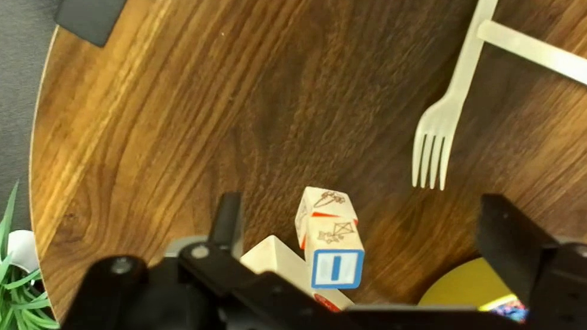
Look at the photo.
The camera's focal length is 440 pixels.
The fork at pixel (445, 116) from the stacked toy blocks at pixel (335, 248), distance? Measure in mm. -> ~109 millimetres.
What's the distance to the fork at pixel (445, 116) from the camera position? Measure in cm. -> ~27.4 centimetres.
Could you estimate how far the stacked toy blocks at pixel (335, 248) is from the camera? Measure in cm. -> ~24.2 centimetres.
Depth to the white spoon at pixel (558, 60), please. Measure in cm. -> ~25.6 centimetres.
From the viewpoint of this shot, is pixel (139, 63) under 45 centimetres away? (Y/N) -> Y.
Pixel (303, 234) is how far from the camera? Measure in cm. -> ~27.2 centimetres.
